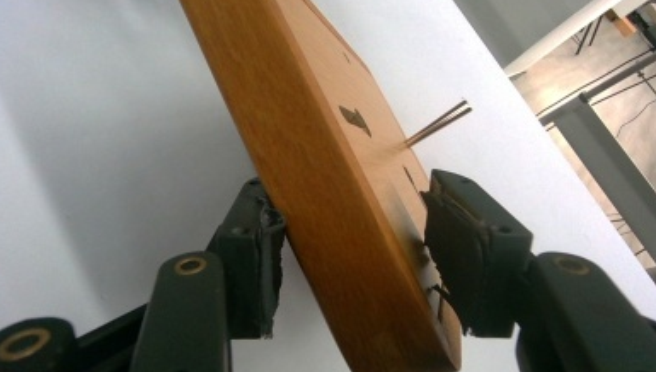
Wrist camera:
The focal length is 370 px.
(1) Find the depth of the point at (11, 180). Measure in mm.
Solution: Approximately 132 mm.
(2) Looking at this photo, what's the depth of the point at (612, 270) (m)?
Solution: Approximately 0.363 m.
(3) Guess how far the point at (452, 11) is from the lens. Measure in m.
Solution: Approximately 0.432 m.
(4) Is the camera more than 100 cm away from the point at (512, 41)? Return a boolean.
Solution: True
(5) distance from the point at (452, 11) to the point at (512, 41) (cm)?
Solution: Approximately 142.2 cm.
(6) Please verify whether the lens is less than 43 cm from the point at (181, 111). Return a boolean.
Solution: True
